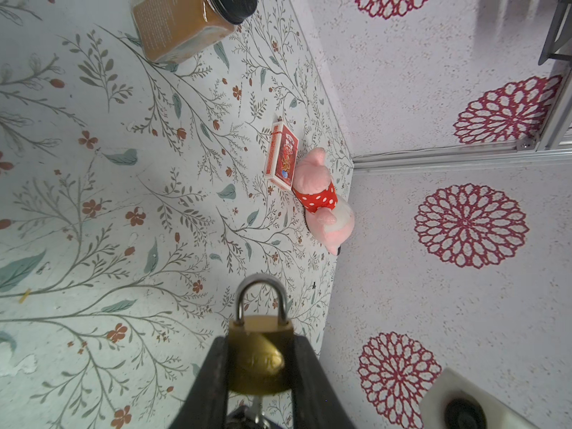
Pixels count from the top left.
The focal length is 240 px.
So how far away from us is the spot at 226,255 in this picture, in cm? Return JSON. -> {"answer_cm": 30.7}
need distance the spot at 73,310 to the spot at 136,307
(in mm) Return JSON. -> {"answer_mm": 50}
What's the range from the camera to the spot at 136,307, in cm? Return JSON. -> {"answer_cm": 21.0}
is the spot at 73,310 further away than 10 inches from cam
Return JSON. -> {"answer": false}
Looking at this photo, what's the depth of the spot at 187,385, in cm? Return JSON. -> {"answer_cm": 26.3}
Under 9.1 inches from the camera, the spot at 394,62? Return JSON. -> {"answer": false}
